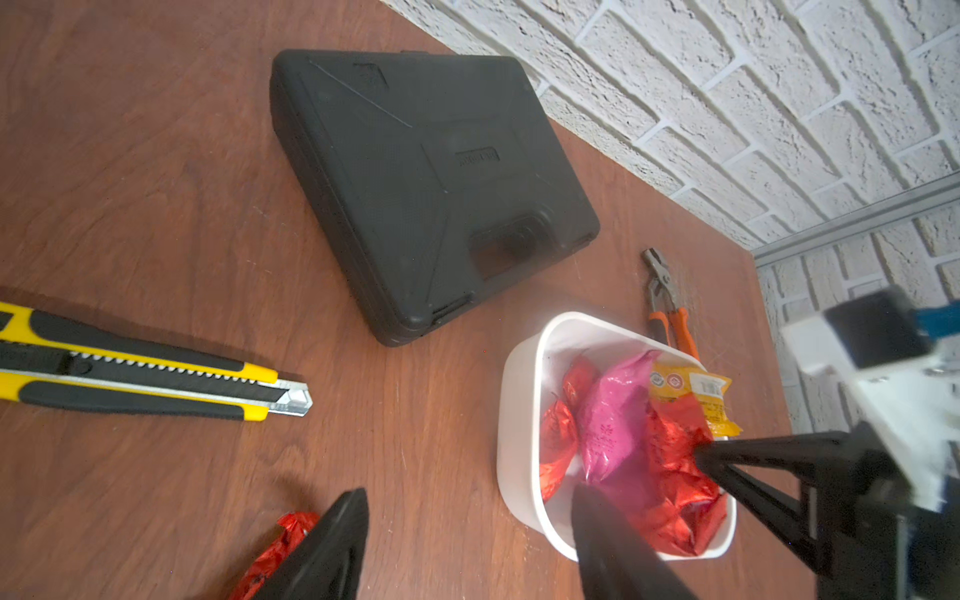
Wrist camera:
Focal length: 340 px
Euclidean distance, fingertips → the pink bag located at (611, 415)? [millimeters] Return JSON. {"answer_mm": 225}
